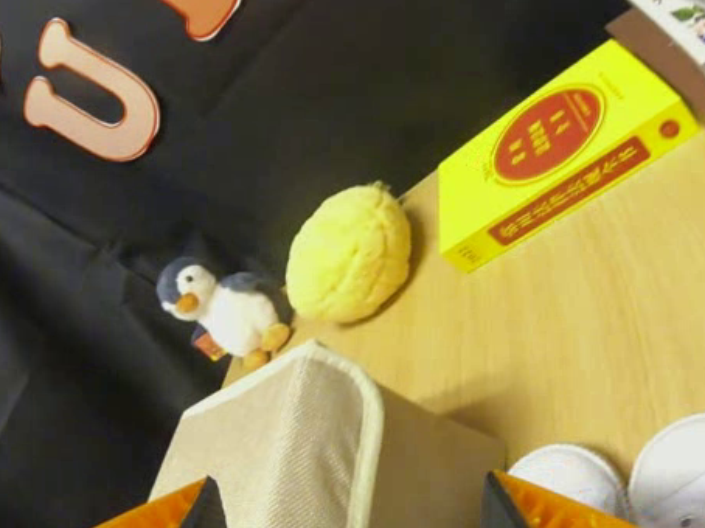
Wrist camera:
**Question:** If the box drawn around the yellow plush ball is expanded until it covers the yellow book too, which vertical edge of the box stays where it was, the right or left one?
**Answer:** left

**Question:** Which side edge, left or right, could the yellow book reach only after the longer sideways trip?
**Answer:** left

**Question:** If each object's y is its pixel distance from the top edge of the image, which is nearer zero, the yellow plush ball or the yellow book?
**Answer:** the yellow book

